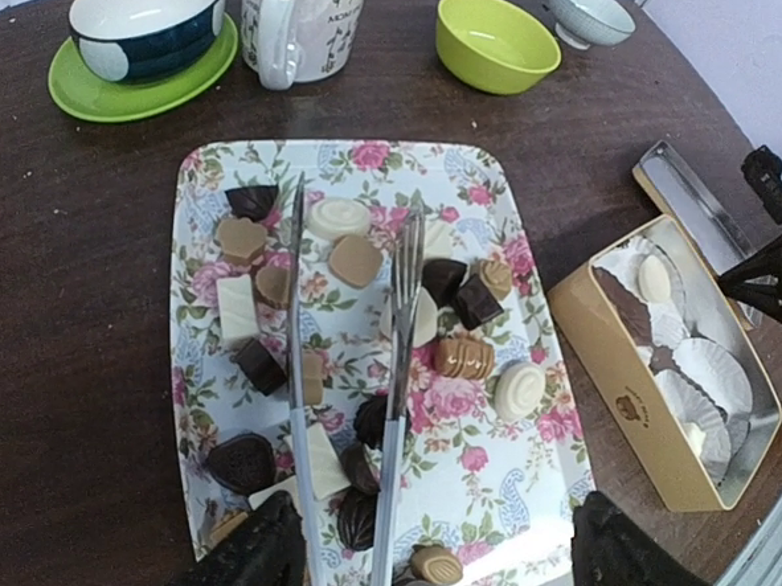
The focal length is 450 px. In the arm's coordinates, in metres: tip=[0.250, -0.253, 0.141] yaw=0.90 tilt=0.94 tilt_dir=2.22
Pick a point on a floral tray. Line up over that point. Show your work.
Floral tray: pixel (491, 491)
Going straight down, the gripper lands at: (360, 506)
Offset right in the picture ≈ 0.074 m
Offset up in the picture ≈ 0.009 m
Picture right, in the arm's axes = (cos(yaw), sin(yaw)) = (cos(0.90), sin(0.90)) = (0.622, 0.783)
Picture up, in the arm's axes = (-sin(yaw), cos(yaw)) = (-0.783, 0.622)
Move = offset right × picture right + offset up × picture up = 0.074 × (0.622, 0.783) + 0.009 × (-0.783, 0.622) = (0.039, 0.064) m
Goal = tip + move = (0.250, -0.253) + (0.039, 0.064) = (0.289, -0.189) m
Length of the move = √(0.039² + 0.064²) = 0.075 m
Already lined up (within 0.02 m)? 0.075 ≥ 0.02, so no
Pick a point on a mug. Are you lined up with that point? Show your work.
Mug: pixel (285, 3)
Going straight down, the gripper lands at: (360, 506)
Offset right in the picture ≈ -0.078 m
Offset up in the picture ≈ 0.232 m
Picture right, in the arm's axes = (cos(yaw), sin(yaw)) = (cos(0.90), sin(0.90)) = (0.622, 0.783)
Picture up, in the arm's axes = (-sin(yaw), cos(yaw)) = (-0.783, 0.622)
Move = offset right × picture right + offset up × picture up = -0.078 × (0.622, 0.783) + 0.232 × (-0.783, 0.622) = (-0.230, 0.083) m
Goal = tip + move = (0.250, -0.253) + (-0.230, 0.083) = (0.020, -0.170) m
Length of the move = √((-0.230)² + 0.083²) = 0.245 m
Lined up (within 0.02 m)? 0.245 ≥ 0.02, so no
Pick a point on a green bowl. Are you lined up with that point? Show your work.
Green bowl: pixel (494, 25)
Going straight down, the gripper lands at: (360, 506)
Offset right in the picture ≈ 0.086 m
Offset up in the picture ≈ 0.391 m
Picture right, in the arm's axes = (cos(yaw), sin(yaw)) = (cos(0.90), sin(0.90)) = (0.622, 0.783)
Picture up, in the arm's axes = (-sin(yaw), cos(yaw)) = (-0.783, 0.622)
Move = offset right × picture right + offset up × picture up = 0.086 × (0.622, 0.783) + 0.391 × (-0.783, 0.622) = (-0.253, 0.311) m
Goal = tip + move = (0.250, -0.253) + (-0.253, 0.311) = (-0.003, 0.058) m
Length of the move = √((-0.253)² + 0.311²) = 0.401 m
Lined up (within 0.02 m)? 0.401 ≥ 0.02, so no
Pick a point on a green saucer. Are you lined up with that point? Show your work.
Green saucer: pixel (91, 98)
Going straight down, the gripper lands at: (360, 506)
Offset right in the picture ≈ -0.215 m
Offset up in the picture ≈ 0.223 m
Picture right, in the arm's axes = (cos(yaw), sin(yaw)) = (cos(0.90), sin(0.90)) = (0.622, 0.783)
Picture up, in the arm's axes = (-sin(yaw), cos(yaw)) = (-0.783, 0.622)
Move = offset right × picture right + offset up × picture up = -0.215 × (0.622, 0.783) + 0.223 × (-0.783, 0.622) = (-0.308, -0.030) m
Goal = tip + move = (0.250, -0.253) + (-0.308, -0.030) = (-0.058, -0.283) m
Length of the move = √((-0.308)² + (-0.030)²) = 0.309 m
Lined up (within 0.02 m)? 0.309 ≥ 0.02, so no
